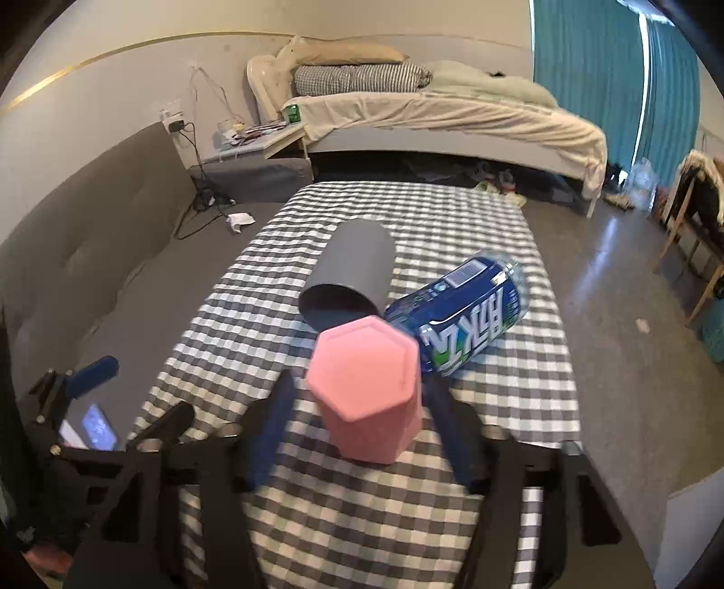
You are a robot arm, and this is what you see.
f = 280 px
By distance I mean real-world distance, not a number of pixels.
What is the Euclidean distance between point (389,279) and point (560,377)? Roughly 0.179 m
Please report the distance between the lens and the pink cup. Roughly 0.107 m
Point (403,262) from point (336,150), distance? Roughly 1.465 m
